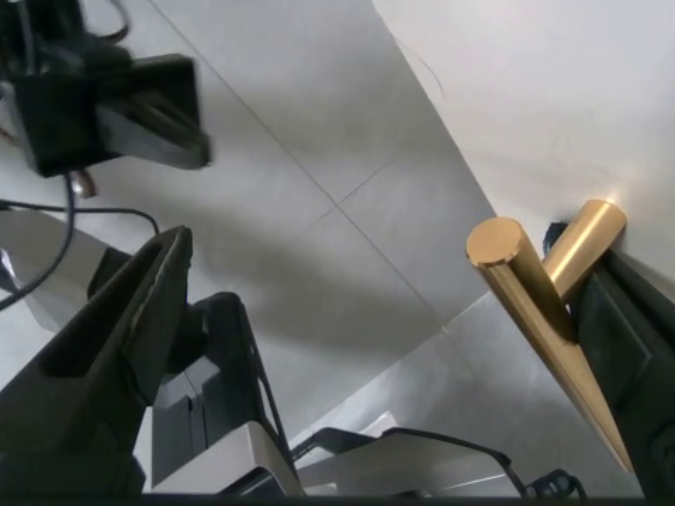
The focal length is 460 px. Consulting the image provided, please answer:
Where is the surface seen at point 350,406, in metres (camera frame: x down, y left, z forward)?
(0.329, -0.028, 0.981)

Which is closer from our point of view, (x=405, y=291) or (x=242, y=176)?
(x=242, y=176)

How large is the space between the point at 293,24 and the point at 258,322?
0.484 metres

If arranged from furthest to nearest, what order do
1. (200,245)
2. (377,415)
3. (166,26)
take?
(377,415) > (200,245) > (166,26)

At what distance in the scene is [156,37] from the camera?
0.506 meters

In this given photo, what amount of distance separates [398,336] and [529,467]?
12.55 inches

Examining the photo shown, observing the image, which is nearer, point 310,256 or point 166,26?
point 166,26

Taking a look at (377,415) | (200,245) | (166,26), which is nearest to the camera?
(166,26)

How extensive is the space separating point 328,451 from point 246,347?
0.246 m

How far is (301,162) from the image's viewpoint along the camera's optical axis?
2.096ft

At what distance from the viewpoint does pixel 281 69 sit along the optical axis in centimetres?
55.3

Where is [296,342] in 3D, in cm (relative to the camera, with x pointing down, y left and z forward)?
(16.6, 7.8, 85.6)

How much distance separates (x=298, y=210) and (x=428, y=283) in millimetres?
300

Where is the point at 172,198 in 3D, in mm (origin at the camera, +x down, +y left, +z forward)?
(-75, 227, 627)

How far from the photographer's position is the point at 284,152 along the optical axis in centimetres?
62.4

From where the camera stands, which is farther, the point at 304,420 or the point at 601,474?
the point at 304,420

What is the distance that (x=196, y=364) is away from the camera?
65.8cm

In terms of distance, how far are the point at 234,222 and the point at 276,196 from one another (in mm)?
75

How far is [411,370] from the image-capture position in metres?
0.932

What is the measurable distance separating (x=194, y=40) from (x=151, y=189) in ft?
0.665

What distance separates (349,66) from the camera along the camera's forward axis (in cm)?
57.6

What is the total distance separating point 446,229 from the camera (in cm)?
77.9

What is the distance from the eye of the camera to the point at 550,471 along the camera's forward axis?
2.248 feet
